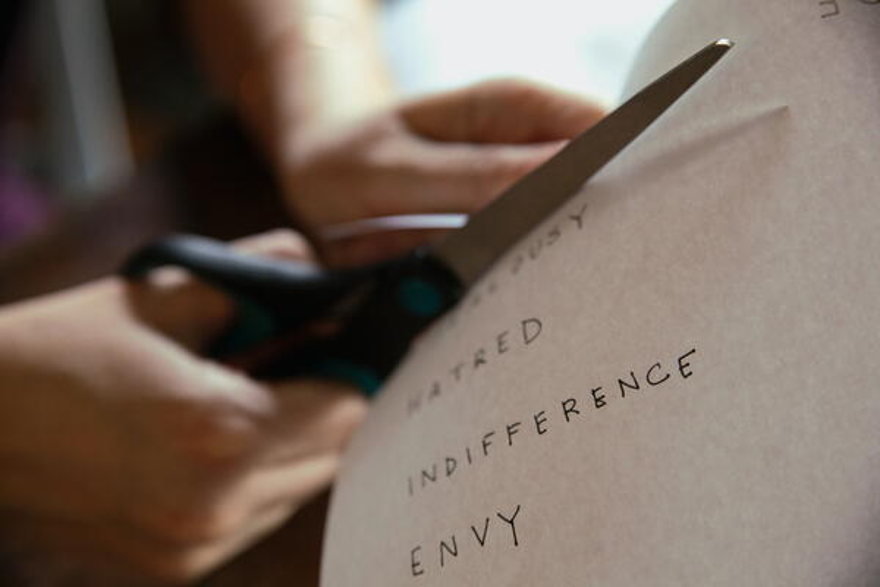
the metal scissors blade at pixel [566, 170] len: 8.8 centimeters
the metal scissors blade at pixel [566, 170] depth estimate: 31.6 centimeters
the scissors depth (from camera): 35.7 centimeters
